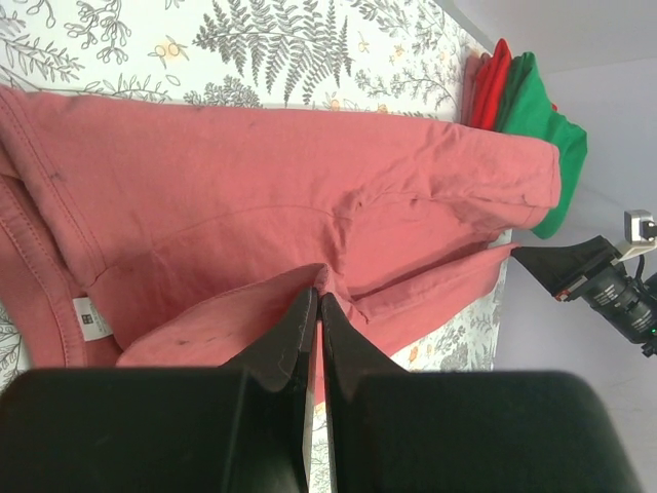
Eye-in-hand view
Of point (218, 64) and point (487, 102), the one with the larger depth is point (487, 102).
Of point (266, 160) and point (623, 160), the one with the larger depth is point (623, 160).
Of point (201, 121) and point (567, 135), the one with the larger depth is point (567, 135).
Taking depth into account, point (218, 64) and point (132, 444) are 27.5 cm apart.
The image puts point (132, 444) at a depth of 3.0 cm.
The real-world distance between point (266, 160) and point (487, 102) is approximately 34.6 cm.
The Euclidean distance from point (201, 121) to point (623, 160) measures 72.3 cm.
